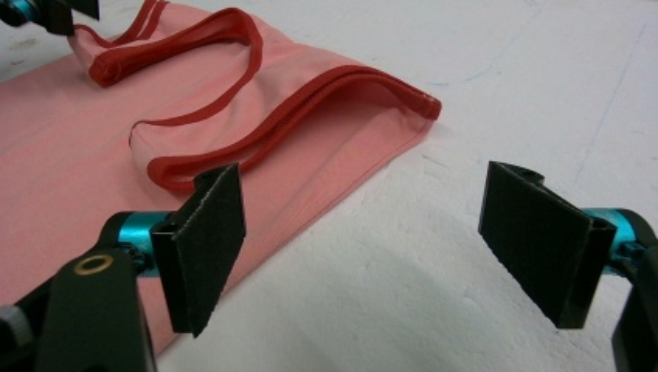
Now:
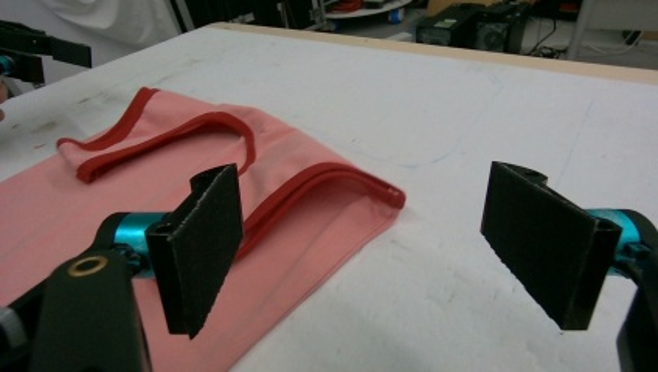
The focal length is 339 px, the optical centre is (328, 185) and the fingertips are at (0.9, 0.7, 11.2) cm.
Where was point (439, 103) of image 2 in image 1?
[470, 24]
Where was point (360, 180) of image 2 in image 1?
[390, 85]
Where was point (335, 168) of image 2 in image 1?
[363, 69]
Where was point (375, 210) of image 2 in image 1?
[404, 123]
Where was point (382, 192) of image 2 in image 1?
[415, 99]
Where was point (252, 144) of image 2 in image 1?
[260, 50]
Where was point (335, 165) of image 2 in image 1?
[362, 66]
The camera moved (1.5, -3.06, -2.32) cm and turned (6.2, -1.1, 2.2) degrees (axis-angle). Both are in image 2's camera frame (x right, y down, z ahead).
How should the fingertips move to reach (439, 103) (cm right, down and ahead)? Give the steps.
In image 1: (470, 24)
Lens distortion: small
With the camera's turn undone = (470, 24) rotated by (-6.2, 1.1, -2.2) degrees = (466, 61)
Parallax in y = 61 − 103 = -42 px
Pixels from centre = 61 − 185 = -124 px
Depth = (focal length × move down − pixels from centre × move ahead) ÷ parallax = (339 × (-3.06) − (-124) × (-2.32)) ÷ (-42) = (-1037.34 − 287.68) ÷ (-42) = -1325.02 ÷ (-42) = 31.5 cm
Right of the camera ≈ 10.4 cm
Down from the camera ≈ -7.8 cm
From the fingertips = (right, down, depth) − fingertips = (10.4, -7.8, 31.5) − (0.9, 0.7, 11.2) = (9.5, -8.5, 20.3) cm
If I closed now, would that point be between the fingertips? no
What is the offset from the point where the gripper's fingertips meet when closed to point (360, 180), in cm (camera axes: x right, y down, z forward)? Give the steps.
In image 1: (390, 85)
Lens distortion: small
With the camera's turn undone = (390, 85) rotated by (-6.2, 1.1, -2.2) degrees = (392, 121)
Parallax in y = 121 − 180 = -59 px
Pixels from centre = 121 − 185 = -64 px
Depth = (focal length × move down − pixels from centre × move ahead) ÷ parallax = (339 × (-3.06) − (-64) × (-2.32)) ÷ (-59) = (-1037.34 − 148.48) ÷ (-59) = -1185.82 ÷ (-59) = 20.1 cm
Right of the camera = (x − centre x) × depth ÷ focal length = (360 − 328) × 20.1 ÷ 339 = 1.9 cm
Down from the camera = (y − centre y) × depth ÷ focal length = (180 − 185) × 20.1 ÷ 339 = -0.3 cm
From the fingertips = (right, down, depth) − fingertips = (1.9, -0.3, 20.1) − (0.9, 0.7, 11.2) = (1.0, -1.0, 8.9) cm
If I closed now, would that point be between the fingertips? no
